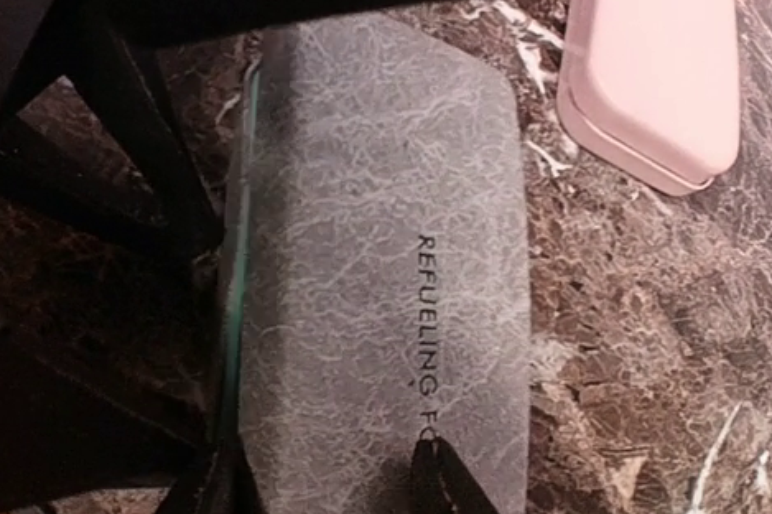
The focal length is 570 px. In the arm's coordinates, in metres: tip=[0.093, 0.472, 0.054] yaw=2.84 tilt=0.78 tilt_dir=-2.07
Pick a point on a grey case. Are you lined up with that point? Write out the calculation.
Grey case: at (386, 336)
Going straight down, the gripper lands at: (322, 467)
Error right in the image ~ 0.011 m
Error up in the image ~ 0.024 m
Image right, in the arm's axes = (cos(yaw), sin(yaw)) = (cos(2.84), sin(2.84)) = (-0.955, 0.297)
Image up, in the arm's axes = (-sin(yaw), cos(yaw)) = (-0.297, -0.955)
Move = error right * image right + error up * image up = 0.011 * (-0.955, 0.297) + 0.024 * (-0.297, -0.955) = (-0.018, -0.020) m
Target = tip + move = (0.093, 0.472) + (-0.018, -0.020) = (0.075, 0.452) m
Length of the move = sqrt((-0.018)**2 + (-0.020)**2) = 0.027 m
Lined up (within 0.02 m)? 0.027 >= 0.02, so no
